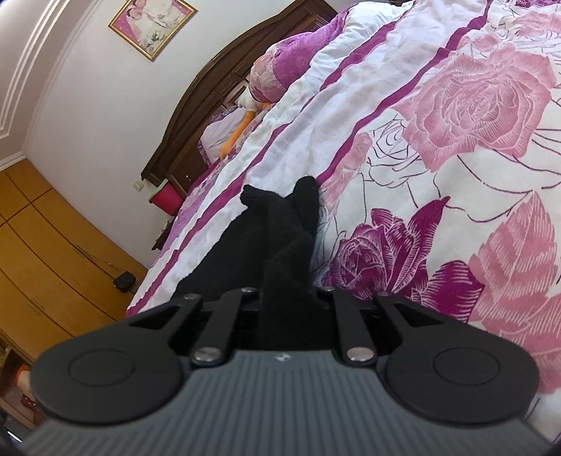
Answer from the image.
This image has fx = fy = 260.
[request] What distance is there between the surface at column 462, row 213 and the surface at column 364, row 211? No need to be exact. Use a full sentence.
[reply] The segment joining the surface at column 462, row 213 and the surface at column 364, row 211 has a length of 0.06 meters.
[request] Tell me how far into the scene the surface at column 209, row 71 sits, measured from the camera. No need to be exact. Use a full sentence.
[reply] The surface at column 209, row 71 is at a depth of 1.72 meters.
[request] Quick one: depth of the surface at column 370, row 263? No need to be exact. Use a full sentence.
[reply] From the viewpoint of this photo, the surface at column 370, row 263 is 0.11 meters away.
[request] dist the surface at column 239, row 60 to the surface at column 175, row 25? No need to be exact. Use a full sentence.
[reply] distance from the surface at column 239, row 60 to the surface at column 175, row 25 is roughly 0.66 meters
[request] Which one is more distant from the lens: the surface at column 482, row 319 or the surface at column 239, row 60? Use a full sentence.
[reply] Comparing the surface at column 482, row 319 with the surface at column 239, row 60, the object at greater depth is the surface at column 239, row 60.
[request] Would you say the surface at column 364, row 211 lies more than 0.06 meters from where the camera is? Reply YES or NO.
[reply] YES
